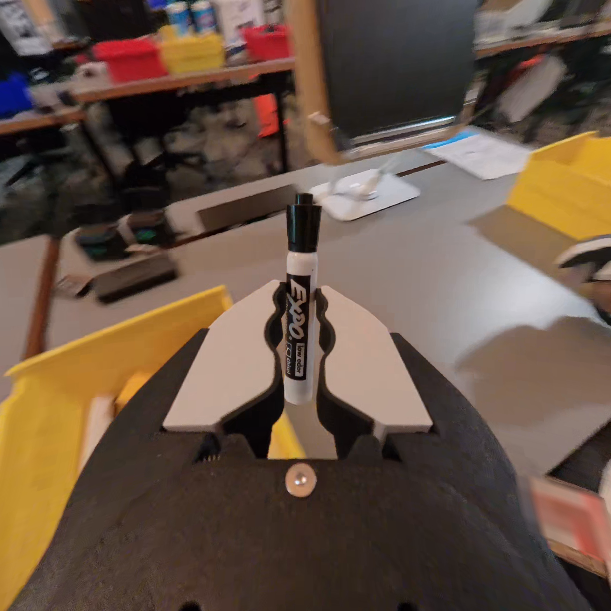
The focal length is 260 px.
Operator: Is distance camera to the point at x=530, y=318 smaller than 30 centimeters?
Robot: Nope.
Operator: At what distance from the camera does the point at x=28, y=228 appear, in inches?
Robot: About 72.2 inches.
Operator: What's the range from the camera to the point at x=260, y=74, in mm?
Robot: Roughly 1485 millimeters.
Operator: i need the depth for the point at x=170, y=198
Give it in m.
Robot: Its depth is about 2.032 meters.
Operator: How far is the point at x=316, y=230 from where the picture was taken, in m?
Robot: It's roughly 0.128 meters from the lens.
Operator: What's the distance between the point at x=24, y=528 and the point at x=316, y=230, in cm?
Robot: Looks like 31.1 centimeters.
